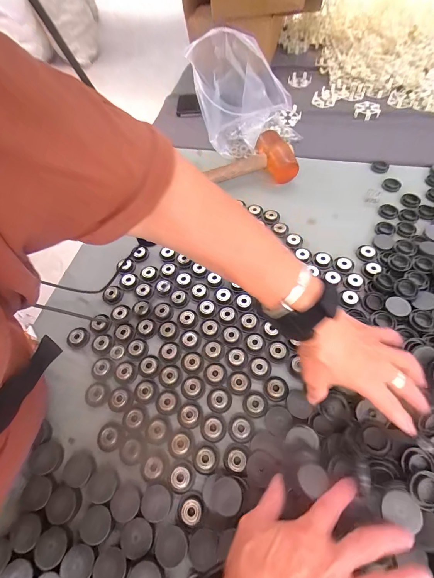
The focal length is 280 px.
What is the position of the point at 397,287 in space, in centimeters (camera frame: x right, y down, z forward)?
(27.2, -0.3, 41.8)

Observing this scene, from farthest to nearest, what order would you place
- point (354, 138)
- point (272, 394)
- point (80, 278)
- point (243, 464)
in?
point (354, 138)
point (80, 278)
point (272, 394)
point (243, 464)

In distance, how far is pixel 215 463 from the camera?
328 mm

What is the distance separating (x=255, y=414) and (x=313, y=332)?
0.544 feet

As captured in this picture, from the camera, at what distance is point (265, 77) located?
0.554 metres

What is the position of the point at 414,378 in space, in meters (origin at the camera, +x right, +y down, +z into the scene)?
(0.203, 0.092, 0.286)

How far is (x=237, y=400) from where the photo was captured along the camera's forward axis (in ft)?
1.194

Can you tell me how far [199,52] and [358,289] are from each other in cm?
50.8

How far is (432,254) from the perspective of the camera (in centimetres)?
44.4

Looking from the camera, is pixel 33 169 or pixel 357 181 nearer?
pixel 33 169

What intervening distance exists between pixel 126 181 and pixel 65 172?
4.3 centimetres

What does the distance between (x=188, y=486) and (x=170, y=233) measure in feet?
0.945

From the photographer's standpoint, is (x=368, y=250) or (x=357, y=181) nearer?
(x=368, y=250)

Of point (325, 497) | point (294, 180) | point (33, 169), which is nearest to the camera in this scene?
point (33, 169)

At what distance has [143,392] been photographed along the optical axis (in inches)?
14.60

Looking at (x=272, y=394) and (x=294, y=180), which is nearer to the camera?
(x=272, y=394)

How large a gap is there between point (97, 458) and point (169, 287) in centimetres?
25.0

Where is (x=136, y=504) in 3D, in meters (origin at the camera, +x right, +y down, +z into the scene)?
(-0.089, 0.239, 0.307)

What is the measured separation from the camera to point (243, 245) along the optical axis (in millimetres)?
218

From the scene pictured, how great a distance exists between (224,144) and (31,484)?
65.6cm

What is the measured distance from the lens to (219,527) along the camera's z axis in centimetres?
29.2

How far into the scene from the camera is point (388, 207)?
51.1 centimetres

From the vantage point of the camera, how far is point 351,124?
675 millimetres
